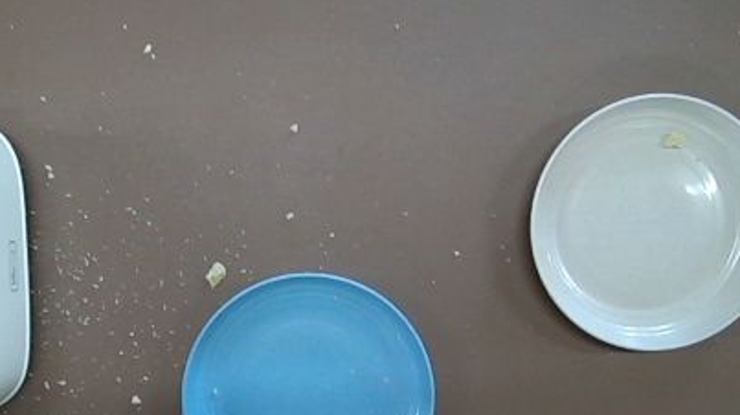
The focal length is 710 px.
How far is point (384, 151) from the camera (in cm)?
56.7
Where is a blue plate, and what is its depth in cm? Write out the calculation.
Position in the image: (309, 382)
Edge pixels: (182, 397), (434, 397)
Size in the image = 434 - 182 = 252 px
Physical size ~ 19.9 cm
Depth = focal length * physical size / size in the image = 710 * 19.9 / 252 = 56.1 cm
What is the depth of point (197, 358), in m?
0.56
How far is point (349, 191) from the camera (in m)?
0.57
